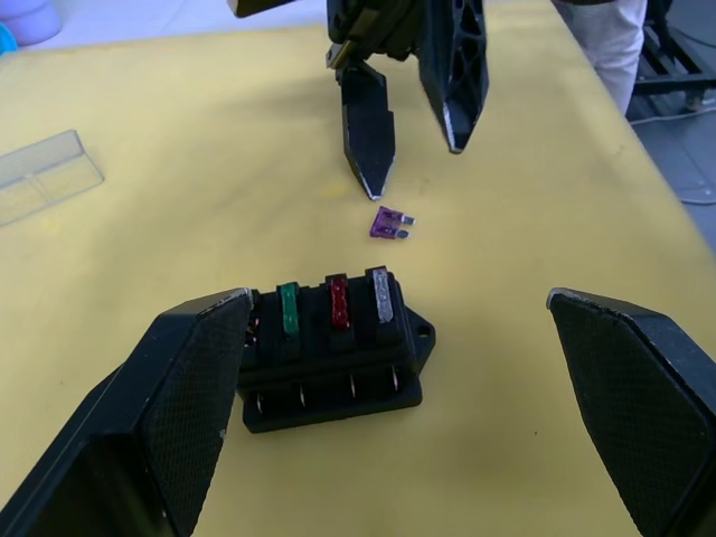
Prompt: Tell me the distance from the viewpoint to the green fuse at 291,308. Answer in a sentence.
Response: I'd say 14.7 centimetres.

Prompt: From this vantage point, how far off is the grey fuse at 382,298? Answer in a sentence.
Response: The camera is 14.5 centimetres from the grey fuse at 382,298.

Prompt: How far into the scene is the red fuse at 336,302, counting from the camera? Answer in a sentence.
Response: I'd estimate 14.7 centimetres.

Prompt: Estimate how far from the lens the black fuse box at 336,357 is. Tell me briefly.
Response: About 14.1 centimetres.

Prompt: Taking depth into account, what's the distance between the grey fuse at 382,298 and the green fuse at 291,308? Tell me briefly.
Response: 3.0 centimetres

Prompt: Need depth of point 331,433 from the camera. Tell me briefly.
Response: Depth: 15.4 centimetres.

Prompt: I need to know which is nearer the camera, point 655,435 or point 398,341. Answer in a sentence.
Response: Pretty sure it's point 655,435.

